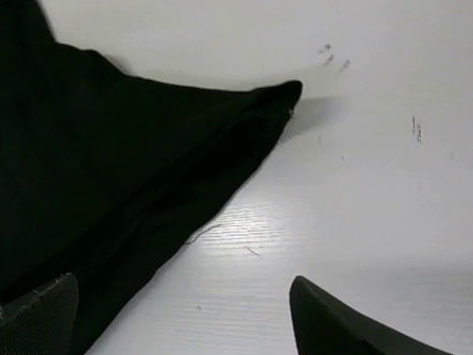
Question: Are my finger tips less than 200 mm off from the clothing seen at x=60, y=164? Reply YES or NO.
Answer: NO.

